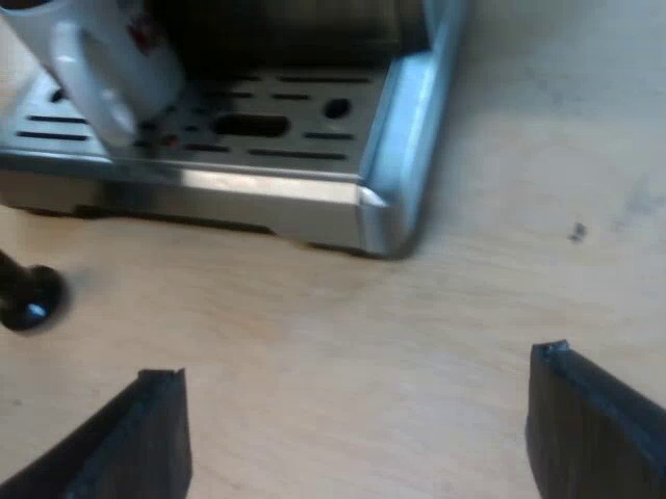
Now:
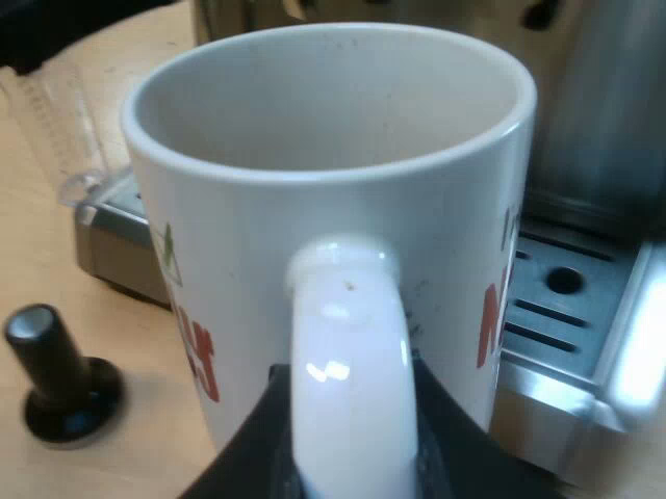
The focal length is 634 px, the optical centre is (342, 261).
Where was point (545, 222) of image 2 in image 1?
[325, 65]
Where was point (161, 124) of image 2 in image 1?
out of view
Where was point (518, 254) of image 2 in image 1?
[307, 97]
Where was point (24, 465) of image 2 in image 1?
[9, 350]
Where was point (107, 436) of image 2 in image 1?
[60, 315]
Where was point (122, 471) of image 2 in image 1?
[76, 334]
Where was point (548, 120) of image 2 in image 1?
out of view
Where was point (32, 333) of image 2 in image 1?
out of view
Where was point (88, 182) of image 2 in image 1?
out of view
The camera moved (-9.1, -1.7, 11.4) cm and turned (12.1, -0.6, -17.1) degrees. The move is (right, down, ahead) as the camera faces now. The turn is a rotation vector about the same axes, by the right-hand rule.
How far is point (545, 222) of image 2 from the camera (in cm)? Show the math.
In image 1: (325, 65)
Lens distortion: small
Without the rotation = (325, 65) rotated by (-12.1, 0.6, 17.1) degrees = (369, 207)
Parallax in x = 369 - 545 = -176 px
Pixels from centre = 369 - 342 = 27 px
Depth = (focal length × move right - pixels from centre × move ahead) / parallax = (634 × (-9.1) - 27 × 11.4) / (-176) = (-5769.4 - 307.8) / (-176) = -6077.2 / (-176) = 34.5 cm
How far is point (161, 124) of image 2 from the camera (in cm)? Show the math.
In image 1: out of view, so can't triangulate
Depth ≈ 14.5 cm
